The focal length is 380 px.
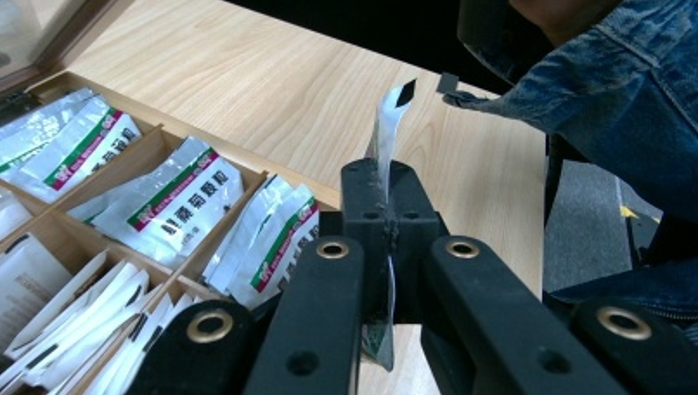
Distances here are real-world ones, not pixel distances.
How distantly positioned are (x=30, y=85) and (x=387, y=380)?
0.867 ft

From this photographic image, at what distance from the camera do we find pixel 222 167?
0.200 m

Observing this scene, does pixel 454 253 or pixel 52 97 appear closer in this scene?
pixel 454 253

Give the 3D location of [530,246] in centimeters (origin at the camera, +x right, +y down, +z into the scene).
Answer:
(14.4, 3.9, 29.6)

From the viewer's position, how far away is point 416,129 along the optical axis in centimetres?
36.8

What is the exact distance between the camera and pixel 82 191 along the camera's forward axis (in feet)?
0.588

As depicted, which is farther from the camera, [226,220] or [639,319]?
[226,220]

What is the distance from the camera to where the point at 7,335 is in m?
0.160

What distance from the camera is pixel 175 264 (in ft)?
0.551

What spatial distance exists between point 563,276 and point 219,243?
112.2 cm

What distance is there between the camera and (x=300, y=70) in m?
0.404

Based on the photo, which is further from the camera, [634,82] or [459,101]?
[459,101]

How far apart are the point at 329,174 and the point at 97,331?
0.668 ft

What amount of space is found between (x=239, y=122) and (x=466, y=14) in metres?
0.212

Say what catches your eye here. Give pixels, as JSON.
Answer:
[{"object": "single sachet", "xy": [385, 130]}]

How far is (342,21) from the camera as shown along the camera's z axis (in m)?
0.560

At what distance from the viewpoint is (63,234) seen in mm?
173

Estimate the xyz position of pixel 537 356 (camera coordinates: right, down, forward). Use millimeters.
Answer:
(26, 22, 51)
